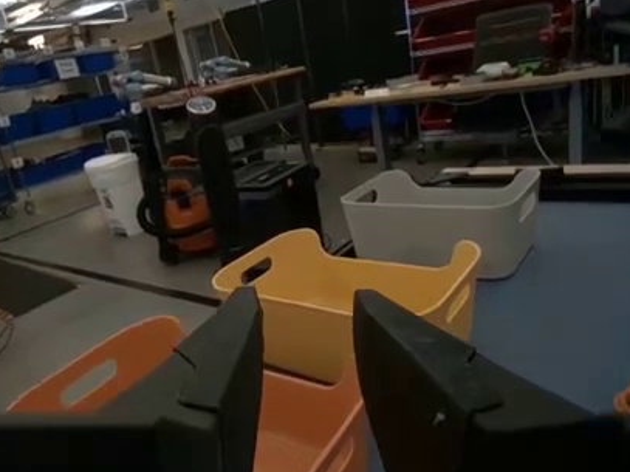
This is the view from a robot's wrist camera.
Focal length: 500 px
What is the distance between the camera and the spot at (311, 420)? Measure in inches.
approx. 12.8 inches
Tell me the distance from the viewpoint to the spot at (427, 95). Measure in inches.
approx. 108.2 inches
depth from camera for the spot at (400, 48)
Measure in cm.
approx. 383.7 centimetres
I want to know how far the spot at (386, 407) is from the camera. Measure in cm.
approx. 8.9 centimetres
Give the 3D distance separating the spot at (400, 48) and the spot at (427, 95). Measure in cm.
approx. 127.4 centimetres
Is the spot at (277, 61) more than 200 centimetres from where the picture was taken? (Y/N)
Y
